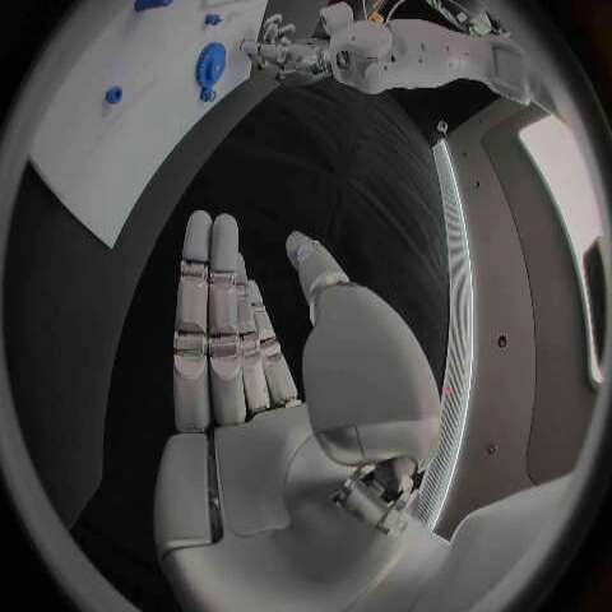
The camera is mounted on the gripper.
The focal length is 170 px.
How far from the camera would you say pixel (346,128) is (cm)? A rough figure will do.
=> 101 cm
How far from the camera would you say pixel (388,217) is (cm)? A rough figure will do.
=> 106 cm
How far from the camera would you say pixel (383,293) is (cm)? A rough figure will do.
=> 95 cm
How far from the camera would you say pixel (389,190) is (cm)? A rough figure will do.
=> 111 cm
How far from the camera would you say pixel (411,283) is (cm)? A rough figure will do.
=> 109 cm
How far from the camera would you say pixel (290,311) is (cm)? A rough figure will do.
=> 60 cm
